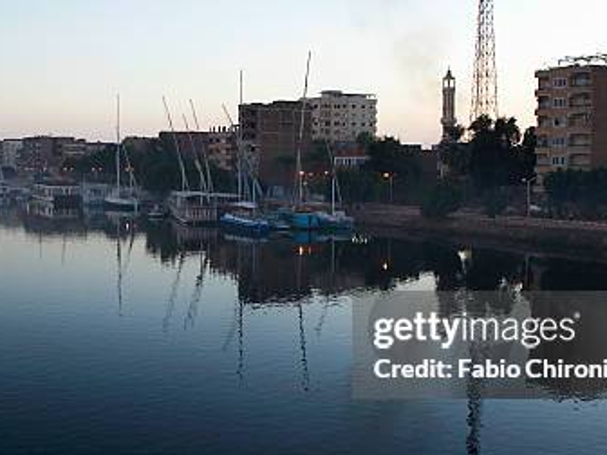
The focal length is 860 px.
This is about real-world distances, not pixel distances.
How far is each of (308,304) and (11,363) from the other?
1880 cm

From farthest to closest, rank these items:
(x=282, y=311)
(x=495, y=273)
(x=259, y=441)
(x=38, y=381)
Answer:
1. (x=495, y=273)
2. (x=282, y=311)
3. (x=38, y=381)
4. (x=259, y=441)

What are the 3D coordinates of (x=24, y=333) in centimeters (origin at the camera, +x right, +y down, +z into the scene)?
(-1228, 466, 3737)

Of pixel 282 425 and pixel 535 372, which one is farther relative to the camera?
pixel 535 372

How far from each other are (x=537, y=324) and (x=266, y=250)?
108 ft

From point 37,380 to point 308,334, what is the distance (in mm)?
13231

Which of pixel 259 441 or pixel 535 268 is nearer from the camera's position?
pixel 259 441

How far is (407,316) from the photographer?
149 feet

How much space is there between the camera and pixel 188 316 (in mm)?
42921

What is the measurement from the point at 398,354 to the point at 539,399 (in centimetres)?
860

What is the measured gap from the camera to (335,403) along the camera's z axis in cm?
2766

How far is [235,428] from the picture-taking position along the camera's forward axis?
24933 millimetres

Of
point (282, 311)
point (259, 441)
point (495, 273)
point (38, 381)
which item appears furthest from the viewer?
point (495, 273)

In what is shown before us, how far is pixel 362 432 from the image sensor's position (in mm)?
24897

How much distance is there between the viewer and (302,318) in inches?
1680

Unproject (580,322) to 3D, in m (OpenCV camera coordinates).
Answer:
(13.34, 4.58, 42.54)

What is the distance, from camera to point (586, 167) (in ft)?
264

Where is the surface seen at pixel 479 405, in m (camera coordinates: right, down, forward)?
(5.61, 5.69, 28.02)

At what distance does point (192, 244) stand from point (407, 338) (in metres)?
40.9

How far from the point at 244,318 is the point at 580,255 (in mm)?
33963

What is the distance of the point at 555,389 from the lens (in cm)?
2979

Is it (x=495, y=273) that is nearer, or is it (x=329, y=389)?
(x=329, y=389)

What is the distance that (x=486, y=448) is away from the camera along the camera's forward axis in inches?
943
